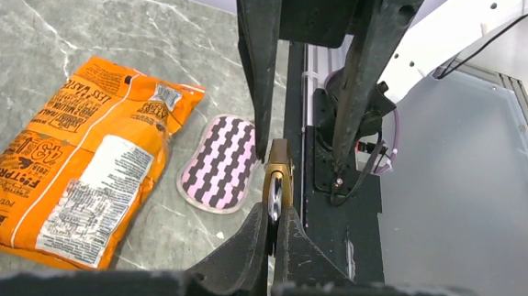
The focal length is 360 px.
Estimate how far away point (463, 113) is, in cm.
75.0
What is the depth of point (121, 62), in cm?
52.5
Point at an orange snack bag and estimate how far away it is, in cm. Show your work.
Location: (86, 161)
Edge pixels: (27, 256), (135, 71)
Size in the image = √((135 − 27)² + (256 − 71)²) = 214 px
Real size ≈ 26.0 cm
Depth = focal length × real size ÷ size in the image = 360 × 26.0 ÷ 214 = 43.7 cm
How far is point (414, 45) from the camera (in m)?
0.426
